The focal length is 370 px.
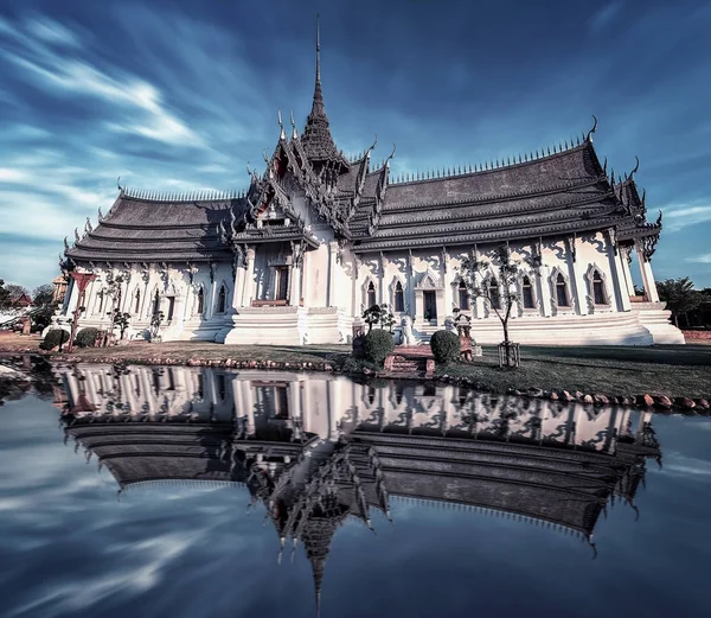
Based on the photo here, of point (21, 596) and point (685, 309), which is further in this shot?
point (685, 309)

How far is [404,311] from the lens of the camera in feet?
78.1

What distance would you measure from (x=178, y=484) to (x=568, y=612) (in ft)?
10.8

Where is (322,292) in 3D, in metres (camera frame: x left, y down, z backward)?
(2.03, -1.03, -22.95)

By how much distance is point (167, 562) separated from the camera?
7.55ft

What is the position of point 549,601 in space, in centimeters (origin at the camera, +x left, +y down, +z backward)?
(-107, 161, -203)

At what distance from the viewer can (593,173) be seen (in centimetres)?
2262

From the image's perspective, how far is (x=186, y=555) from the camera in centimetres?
238

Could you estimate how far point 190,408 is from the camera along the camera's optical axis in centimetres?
706

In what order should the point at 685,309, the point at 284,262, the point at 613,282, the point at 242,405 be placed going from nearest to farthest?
1. the point at 242,405
2. the point at 613,282
3. the point at 284,262
4. the point at 685,309

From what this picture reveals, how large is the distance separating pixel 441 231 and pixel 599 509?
70.9 ft

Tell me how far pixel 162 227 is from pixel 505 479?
33.4m

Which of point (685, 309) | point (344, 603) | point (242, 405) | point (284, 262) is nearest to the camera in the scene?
point (344, 603)

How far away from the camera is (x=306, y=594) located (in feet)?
6.82

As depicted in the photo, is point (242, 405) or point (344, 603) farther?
point (242, 405)

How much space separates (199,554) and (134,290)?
30.9m

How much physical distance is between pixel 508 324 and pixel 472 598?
20.9m

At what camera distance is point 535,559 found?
96.3 inches

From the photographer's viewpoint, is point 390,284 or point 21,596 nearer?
point 21,596

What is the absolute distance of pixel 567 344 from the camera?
64.4ft

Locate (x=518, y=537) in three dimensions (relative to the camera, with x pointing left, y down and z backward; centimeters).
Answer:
(-121, 170, -274)

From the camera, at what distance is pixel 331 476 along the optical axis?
150 inches

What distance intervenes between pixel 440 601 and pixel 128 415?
6.21 metres
